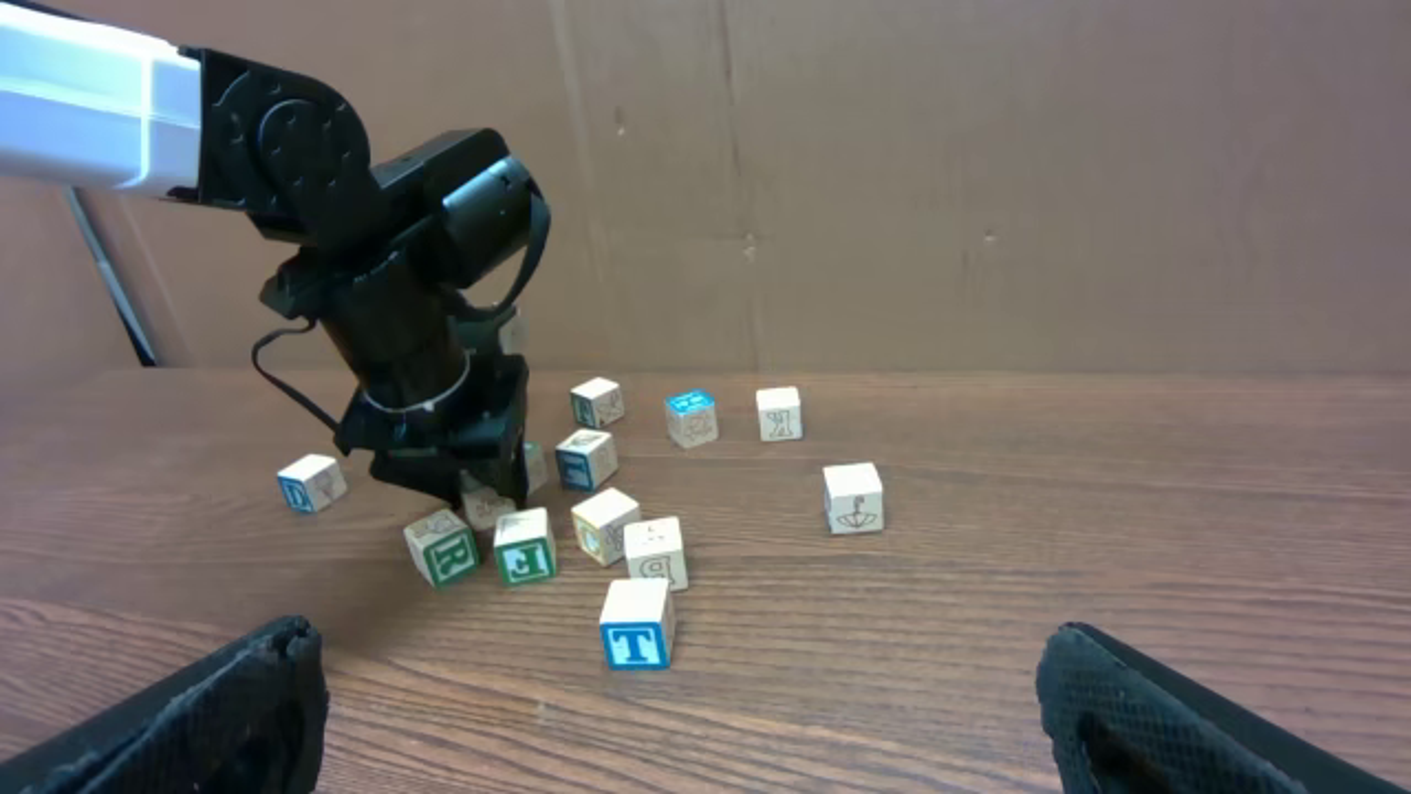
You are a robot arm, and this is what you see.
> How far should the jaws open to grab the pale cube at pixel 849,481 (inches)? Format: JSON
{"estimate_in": 1.3}
